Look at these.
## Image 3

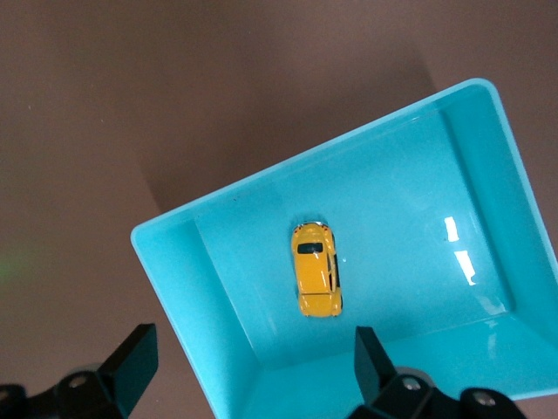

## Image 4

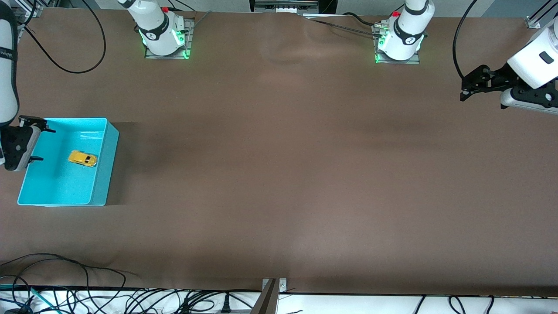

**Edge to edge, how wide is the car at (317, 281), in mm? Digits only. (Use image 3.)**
43

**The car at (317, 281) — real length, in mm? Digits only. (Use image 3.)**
103

